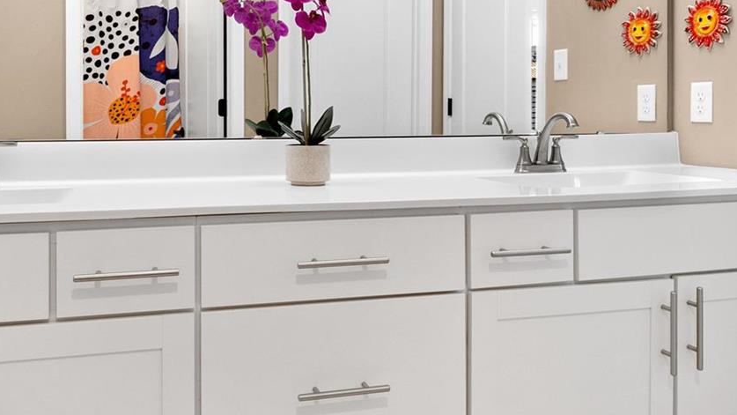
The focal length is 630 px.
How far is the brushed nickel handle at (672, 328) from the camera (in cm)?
130.8
